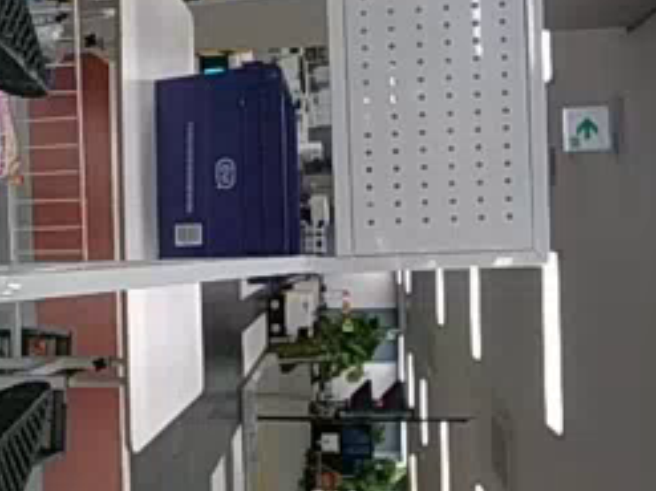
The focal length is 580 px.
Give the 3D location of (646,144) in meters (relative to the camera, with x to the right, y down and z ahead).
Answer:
(1.456, -0.467, 2.775)

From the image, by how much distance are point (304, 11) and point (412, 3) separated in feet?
6.834

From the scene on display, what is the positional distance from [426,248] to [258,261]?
0.155 meters

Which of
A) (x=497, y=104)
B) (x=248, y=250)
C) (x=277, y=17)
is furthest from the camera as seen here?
(x=277, y=17)

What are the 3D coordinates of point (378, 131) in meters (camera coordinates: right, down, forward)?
(0.044, -0.105, 0.533)

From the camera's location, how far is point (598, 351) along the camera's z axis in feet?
10.912

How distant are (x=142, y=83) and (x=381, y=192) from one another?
1.001 meters

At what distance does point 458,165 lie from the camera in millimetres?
535

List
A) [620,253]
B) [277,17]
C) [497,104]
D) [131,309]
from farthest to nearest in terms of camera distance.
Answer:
[620,253] → [277,17] → [131,309] → [497,104]

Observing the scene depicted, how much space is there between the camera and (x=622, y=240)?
9.934 feet

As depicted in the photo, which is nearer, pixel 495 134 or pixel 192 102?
pixel 495 134

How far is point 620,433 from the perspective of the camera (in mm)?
3159

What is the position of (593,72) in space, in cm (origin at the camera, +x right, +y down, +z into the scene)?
(139.0, -91.5, 315.4)

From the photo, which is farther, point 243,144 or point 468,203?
point 243,144

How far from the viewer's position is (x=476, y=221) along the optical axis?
53.7cm

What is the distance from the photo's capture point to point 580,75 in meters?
3.213

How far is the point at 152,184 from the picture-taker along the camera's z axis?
138.4cm

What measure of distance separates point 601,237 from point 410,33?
3.045m

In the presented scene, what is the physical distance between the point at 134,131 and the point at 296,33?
1.580 m

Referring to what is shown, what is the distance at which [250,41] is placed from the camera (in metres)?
2.709

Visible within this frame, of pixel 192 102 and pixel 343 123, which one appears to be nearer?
pixel 343 123

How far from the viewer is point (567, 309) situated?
3717 millimetres

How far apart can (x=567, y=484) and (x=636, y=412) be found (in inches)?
45.08
